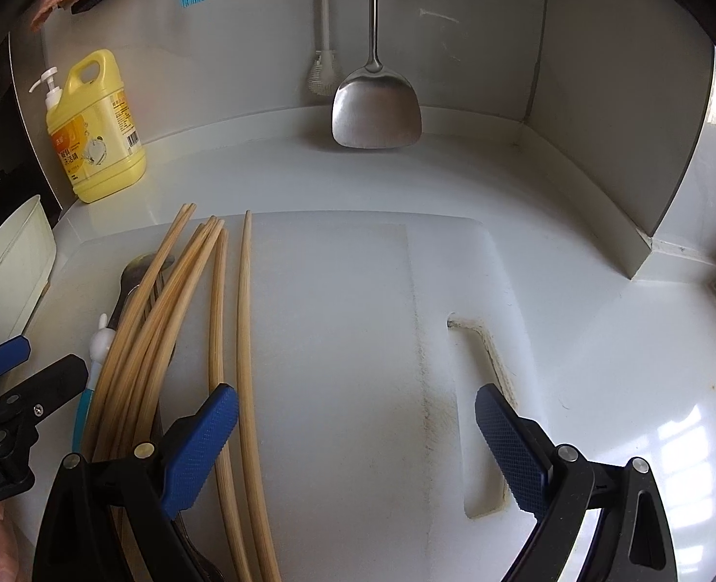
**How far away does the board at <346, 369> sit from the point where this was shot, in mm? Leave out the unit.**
127

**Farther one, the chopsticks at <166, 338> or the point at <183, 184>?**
point at <183, 184>

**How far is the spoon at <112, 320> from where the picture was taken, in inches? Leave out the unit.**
5

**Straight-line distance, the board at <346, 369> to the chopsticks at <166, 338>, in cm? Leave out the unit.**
9

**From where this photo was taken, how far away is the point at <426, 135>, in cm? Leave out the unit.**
34

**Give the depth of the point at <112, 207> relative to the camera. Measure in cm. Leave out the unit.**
28

